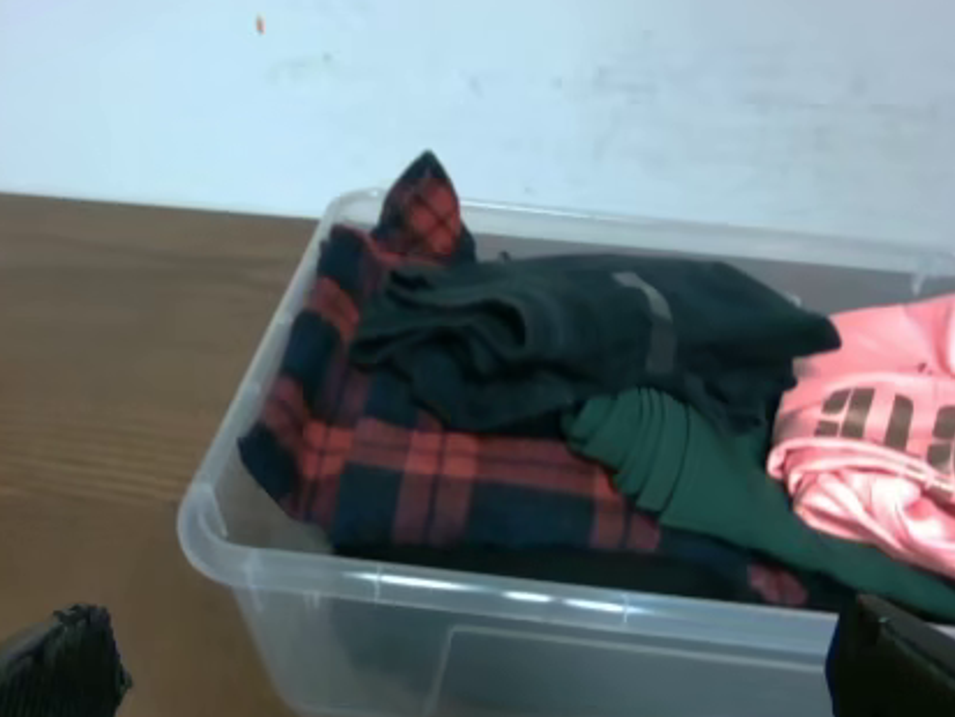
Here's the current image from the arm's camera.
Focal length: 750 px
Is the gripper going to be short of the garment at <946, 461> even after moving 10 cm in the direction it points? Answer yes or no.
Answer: yes
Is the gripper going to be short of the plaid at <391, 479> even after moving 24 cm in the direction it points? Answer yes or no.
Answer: no
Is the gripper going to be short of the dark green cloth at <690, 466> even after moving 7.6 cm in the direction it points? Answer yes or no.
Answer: yes
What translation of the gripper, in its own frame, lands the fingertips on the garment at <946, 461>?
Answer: 19.4 cm right; 8.8 cm down; 17.9 cm forward
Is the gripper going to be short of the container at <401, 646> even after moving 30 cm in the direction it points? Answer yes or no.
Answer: no
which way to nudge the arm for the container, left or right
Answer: left
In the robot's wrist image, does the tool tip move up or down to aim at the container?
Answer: down
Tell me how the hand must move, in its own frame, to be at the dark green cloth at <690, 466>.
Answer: 9.4 cm right; 9.3 cm down; 18.4 cm forward
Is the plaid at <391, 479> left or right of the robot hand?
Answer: left
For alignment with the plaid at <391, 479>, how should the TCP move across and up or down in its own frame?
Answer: 2.5 cm left; 9.7 cm down
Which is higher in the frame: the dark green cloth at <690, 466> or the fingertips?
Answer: the dark green cloth at <690, 466>
